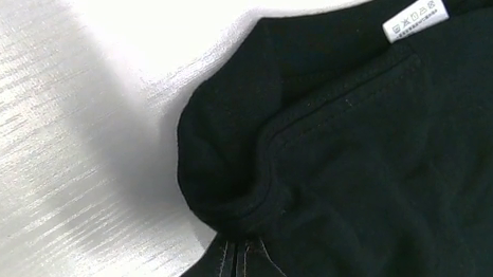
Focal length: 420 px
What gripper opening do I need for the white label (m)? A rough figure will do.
0.01 m.
